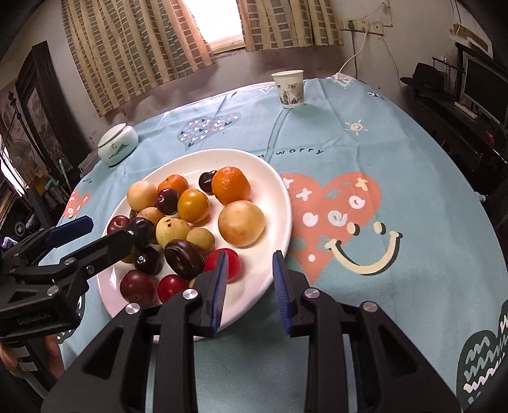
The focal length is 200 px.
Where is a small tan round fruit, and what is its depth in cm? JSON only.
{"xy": [240, 220], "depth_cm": 17.8}
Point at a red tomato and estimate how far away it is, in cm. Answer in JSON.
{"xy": [233, 260], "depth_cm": 16.3}
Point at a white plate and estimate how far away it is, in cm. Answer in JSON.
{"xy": [270, 195], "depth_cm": 20.9}
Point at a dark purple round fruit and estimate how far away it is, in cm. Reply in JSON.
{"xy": [166, 202], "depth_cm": 21.0}
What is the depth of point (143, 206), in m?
0.218
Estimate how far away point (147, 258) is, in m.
0.185
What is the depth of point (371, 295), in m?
0.133
